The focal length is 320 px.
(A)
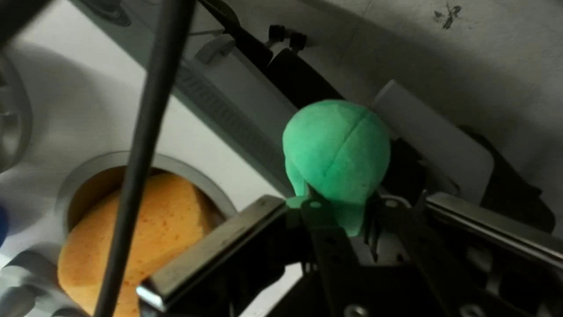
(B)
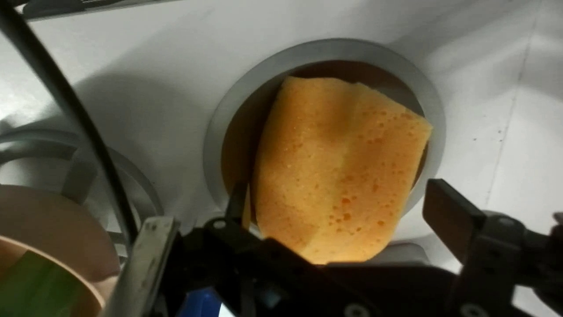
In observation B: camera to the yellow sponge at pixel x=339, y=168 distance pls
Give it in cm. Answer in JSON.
{"value_cm": 18.0}

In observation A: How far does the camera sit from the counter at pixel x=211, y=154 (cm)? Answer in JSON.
{"value_cm": 24.3}

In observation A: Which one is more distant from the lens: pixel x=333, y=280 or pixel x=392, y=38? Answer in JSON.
{"value": "pixel x=392, y=38"}

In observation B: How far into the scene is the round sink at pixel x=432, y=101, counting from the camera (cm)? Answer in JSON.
{"value_cm": 20.3}

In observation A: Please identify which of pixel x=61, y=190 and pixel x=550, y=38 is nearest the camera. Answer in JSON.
{"value": "pixel x=61, y=190"}

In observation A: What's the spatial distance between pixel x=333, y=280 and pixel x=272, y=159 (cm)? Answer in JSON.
{"value_cm": 21.0}

